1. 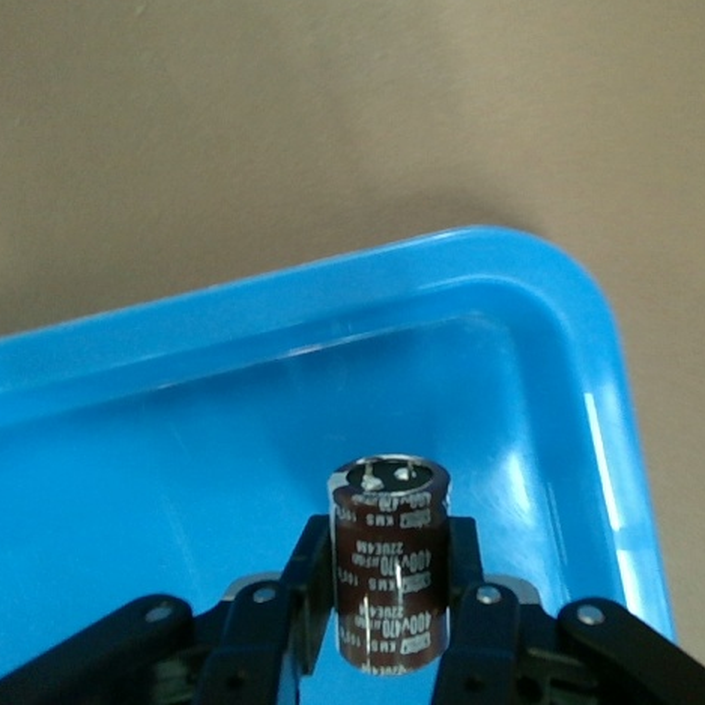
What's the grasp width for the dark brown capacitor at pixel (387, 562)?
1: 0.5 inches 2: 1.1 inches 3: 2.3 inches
2: 1.1 inches
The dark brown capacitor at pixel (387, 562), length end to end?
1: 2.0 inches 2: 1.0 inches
1: 2.0 inches
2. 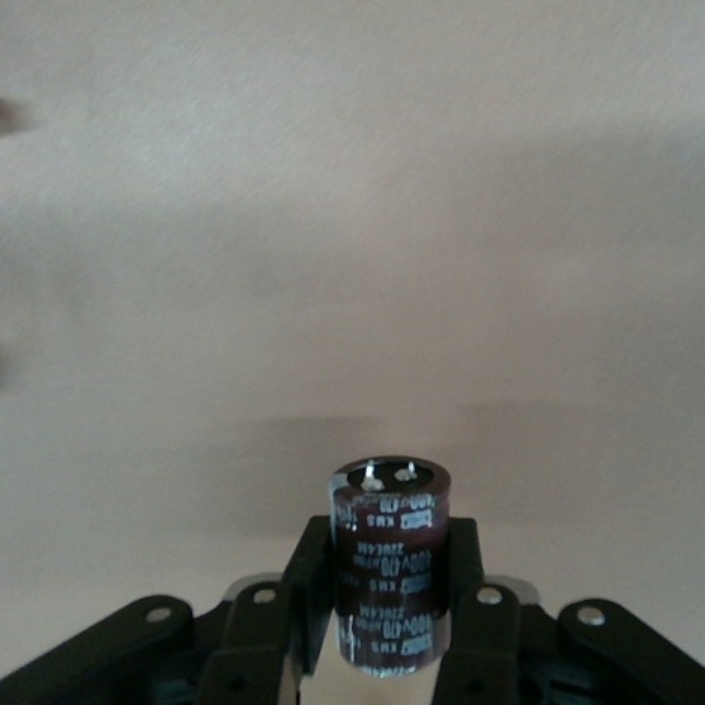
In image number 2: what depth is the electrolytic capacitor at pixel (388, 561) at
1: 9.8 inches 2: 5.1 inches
2: 5.1 inches
